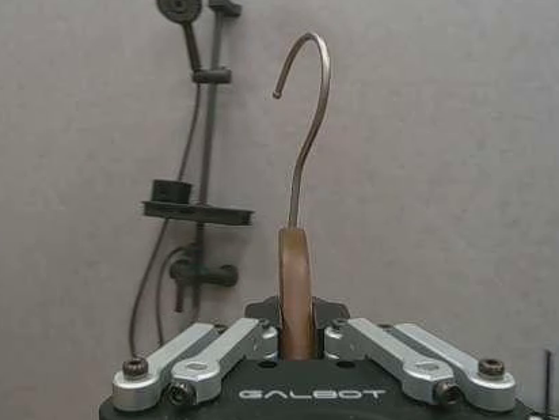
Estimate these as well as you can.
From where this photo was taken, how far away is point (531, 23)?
About 4.0 feet.
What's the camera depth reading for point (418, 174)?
About 4.2 feet.
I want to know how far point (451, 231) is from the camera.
About 4.1 feet.
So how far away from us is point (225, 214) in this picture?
About 4.3 feet.
